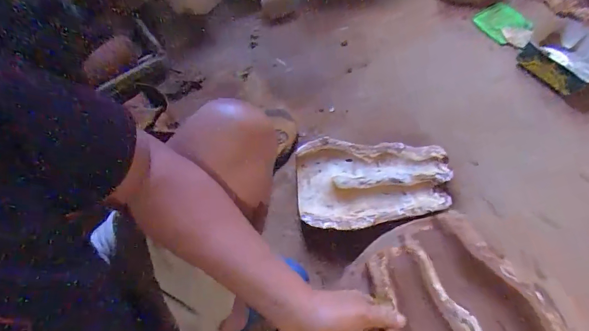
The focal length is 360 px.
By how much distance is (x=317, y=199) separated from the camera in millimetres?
818

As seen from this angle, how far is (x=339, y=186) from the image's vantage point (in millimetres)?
819

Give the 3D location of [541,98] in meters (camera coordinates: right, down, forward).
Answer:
(0.671, -0.181, 0.964)

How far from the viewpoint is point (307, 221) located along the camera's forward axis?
757 millimetres

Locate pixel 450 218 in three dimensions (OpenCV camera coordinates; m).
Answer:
(0.216, 0.073, 0.493)

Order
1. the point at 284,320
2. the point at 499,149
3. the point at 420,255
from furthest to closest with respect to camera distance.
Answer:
the point at 499,149 > the point at 420,255 > the point at 284,320

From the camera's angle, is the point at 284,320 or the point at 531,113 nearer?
the point at 284,320

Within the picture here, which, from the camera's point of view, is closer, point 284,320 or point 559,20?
point 284,320

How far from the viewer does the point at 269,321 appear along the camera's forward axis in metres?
0.395

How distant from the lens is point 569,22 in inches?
40.11

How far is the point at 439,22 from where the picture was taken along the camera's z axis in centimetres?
123.4

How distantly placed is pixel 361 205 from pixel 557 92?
0.644 meters

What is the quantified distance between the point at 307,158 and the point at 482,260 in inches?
18.50

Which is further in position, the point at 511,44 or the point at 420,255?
the point at 511,44

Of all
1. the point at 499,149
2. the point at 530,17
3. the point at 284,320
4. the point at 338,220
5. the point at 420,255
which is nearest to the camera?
the point at 284,320

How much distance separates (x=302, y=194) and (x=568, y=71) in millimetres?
772

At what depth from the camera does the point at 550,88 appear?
96.0cm

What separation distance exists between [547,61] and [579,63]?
7.0 centimetres

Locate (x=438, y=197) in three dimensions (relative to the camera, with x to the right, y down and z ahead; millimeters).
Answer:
(322, 72, 791)

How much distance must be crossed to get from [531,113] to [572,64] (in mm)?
152

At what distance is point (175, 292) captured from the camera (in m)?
0.456

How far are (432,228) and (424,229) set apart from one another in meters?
0.011

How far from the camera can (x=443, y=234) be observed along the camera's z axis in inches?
19.49
